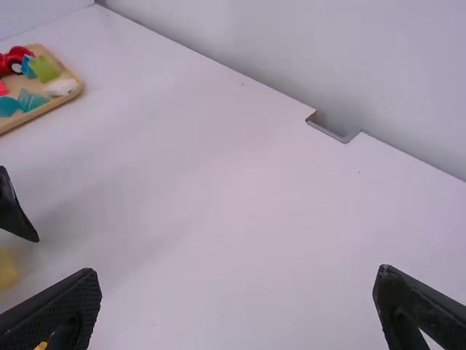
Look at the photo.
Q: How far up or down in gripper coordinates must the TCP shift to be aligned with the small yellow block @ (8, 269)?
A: 133 mm down
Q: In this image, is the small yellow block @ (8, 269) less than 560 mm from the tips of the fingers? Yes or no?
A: yes
